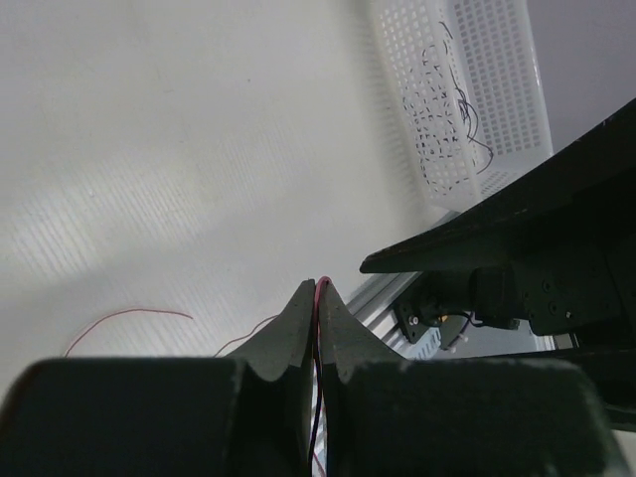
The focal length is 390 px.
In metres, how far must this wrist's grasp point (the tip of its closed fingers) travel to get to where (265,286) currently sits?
0.243

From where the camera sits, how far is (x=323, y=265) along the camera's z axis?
1.429 ft

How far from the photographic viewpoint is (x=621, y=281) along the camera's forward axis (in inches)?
5.54

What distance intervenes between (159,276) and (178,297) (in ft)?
0.079

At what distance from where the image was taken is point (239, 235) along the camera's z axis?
36.8 cm

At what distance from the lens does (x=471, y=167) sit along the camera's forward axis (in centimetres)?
47.6

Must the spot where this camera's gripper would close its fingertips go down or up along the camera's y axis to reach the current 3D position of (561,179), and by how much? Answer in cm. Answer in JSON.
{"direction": "up", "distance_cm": 4.0}

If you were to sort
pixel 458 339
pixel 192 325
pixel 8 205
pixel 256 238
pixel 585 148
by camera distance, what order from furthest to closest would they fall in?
pixel 458 339
pixel 256 238
pixel 192 325
pixel 8 205
pixel 585 148

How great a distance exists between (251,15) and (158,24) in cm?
9.9

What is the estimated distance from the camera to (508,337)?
727 millimetres

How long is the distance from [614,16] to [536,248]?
609 millimetres

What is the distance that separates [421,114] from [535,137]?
0.829 ft

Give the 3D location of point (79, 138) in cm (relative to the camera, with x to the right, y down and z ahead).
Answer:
(-17.8, -7.8, 28.5)

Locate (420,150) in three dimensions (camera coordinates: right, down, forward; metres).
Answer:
(0.137, -0.129, 0.532)

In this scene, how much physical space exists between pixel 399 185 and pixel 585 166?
39.8 centimetres

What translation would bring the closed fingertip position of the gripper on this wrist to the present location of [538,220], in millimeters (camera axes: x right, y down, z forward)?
(80, -26, -11)

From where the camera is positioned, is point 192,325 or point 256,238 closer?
point 192,325

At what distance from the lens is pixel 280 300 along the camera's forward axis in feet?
1.303

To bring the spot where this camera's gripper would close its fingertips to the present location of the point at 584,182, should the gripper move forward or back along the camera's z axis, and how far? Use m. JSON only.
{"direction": "back", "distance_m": 0.020}

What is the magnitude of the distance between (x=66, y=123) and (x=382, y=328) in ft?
1.287

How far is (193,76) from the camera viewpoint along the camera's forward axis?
342mm

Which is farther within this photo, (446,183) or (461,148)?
(446,183)

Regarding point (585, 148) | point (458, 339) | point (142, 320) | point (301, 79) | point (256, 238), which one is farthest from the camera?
point (458, 339)

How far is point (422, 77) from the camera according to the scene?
46.5 cm

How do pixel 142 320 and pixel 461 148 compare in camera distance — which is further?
pixel 461 148

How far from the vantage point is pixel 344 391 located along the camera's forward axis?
41 millimetres

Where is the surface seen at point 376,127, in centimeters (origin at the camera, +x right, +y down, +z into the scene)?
(7.1, -14.9, 49.6)
